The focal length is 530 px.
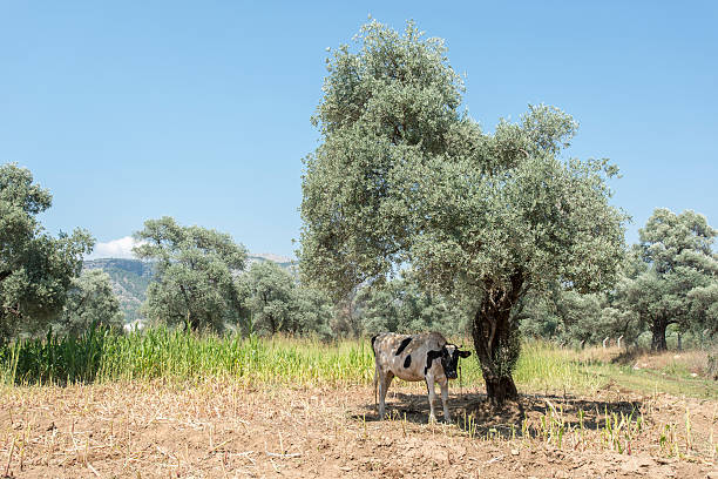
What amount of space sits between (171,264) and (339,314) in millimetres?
26882

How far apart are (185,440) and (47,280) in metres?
18.2

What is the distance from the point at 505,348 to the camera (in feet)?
46.4

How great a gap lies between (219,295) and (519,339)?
32.4 meters

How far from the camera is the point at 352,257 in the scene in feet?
47.2

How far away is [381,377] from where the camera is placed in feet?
41.8

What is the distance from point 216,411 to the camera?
1264 centimetres

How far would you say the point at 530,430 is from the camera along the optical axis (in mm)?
12289

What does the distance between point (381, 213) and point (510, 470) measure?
6599mm

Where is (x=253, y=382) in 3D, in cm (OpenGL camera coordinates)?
(-340, -461, -1730)

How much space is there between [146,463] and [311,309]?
44.0 m

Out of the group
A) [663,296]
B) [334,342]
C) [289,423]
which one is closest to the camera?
[289,423]

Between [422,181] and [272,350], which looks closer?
[422,181]

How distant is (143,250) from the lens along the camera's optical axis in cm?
4534

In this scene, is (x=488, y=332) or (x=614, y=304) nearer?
(x=488, y=332)

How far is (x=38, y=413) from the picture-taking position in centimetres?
1245

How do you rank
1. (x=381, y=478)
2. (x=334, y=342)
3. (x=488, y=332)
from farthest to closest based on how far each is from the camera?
(x=334, y=342) > (x=488, y=332) > (x=381, y=478)

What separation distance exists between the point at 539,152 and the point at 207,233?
4076cm

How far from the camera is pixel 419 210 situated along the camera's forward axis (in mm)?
12422

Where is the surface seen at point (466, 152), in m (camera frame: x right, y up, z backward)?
(3.04, 2.48, -15.16)

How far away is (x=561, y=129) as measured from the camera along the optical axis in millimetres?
15016

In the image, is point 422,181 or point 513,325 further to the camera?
point 513,325

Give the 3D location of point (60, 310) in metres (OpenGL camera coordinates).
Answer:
(-14.42, -3.43, -25.83)
